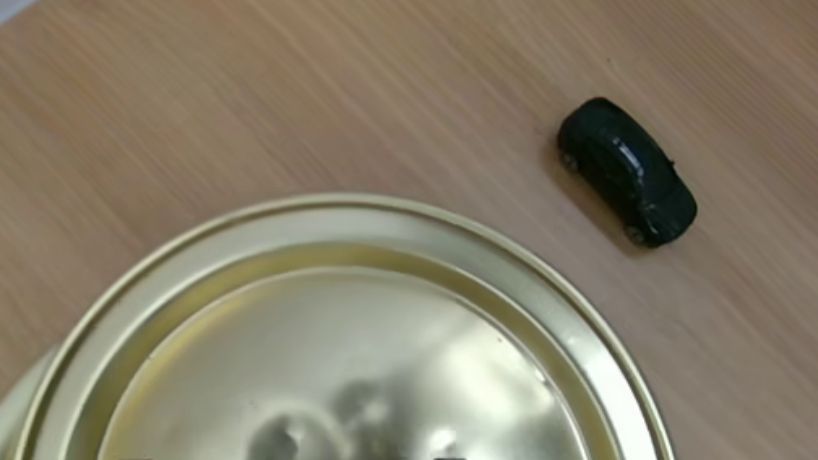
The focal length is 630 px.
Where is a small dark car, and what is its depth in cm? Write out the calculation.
Location: (602, 143)
Edges: (573, 113), (682, 233)
Apparent size = √((682 - 573)² + (233 - 113)²) = 162 px
Actual size ≈ 6.7 cm
Depth = focal length × actual size / apparent size = 630 × 6.7 / 162 = 26.1 cm
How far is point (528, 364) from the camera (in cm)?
15.2
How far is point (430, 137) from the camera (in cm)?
27.2
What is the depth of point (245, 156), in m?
0.262
